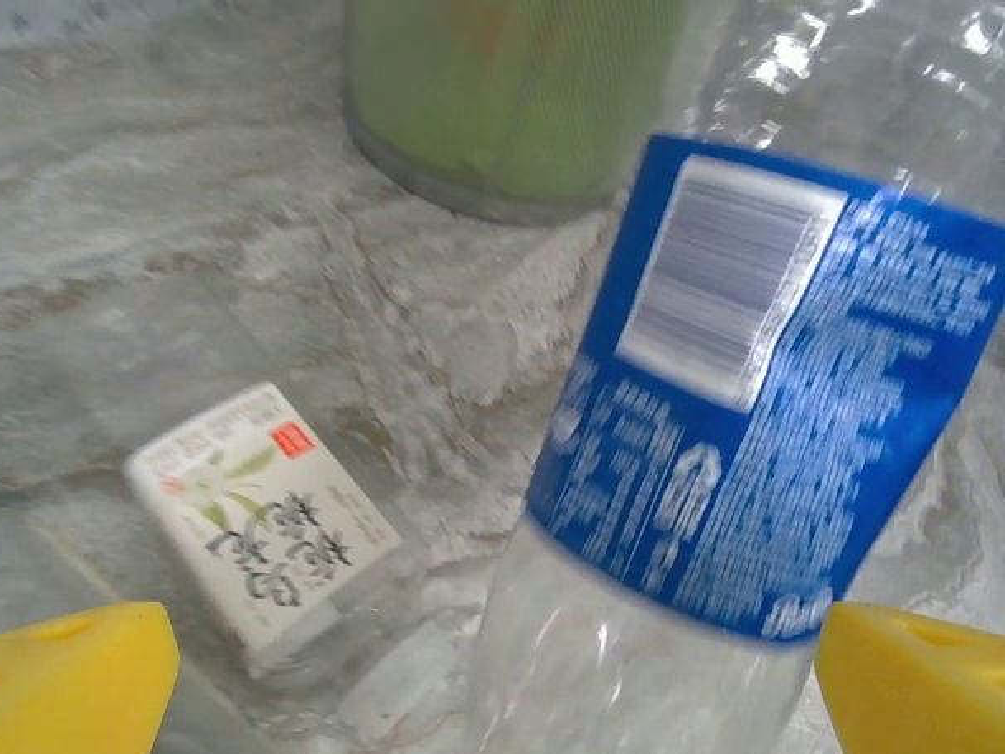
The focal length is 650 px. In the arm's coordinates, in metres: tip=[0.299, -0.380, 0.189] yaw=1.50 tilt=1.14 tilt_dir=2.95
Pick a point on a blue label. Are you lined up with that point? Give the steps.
Blue label: at (794, 317)
Spot straight below the gripper: below the picture
Gap right in the picture ≈ 0.038 m
Gap up in the picture ≈ 0.040 m
Picture right, in the arm's axes = (cos(yaw), sin(yaw)) = (cos(1.50), sin(1.50)) = (0.071, 0.997)
Picture up, in the arm's axes = (-sin(yaw), cos(yaw)) = (-0.997, 0.071)
Move = gap right × picture right + gap up × picture up = 0.038 × (0.071, 0.997) + 0.040 × (-0.997, 0.071) = (-0.037, 0.041) m
New position = tip + move = (0.299, -0.380) + (-0.037, 0.041) = (0.262, -0.339) m
Distance to move = √((-0.037)² + 0.041²) = 0.055 m
Lined up (within 0.02 m)? 0.055 ≥ 0.02, so no
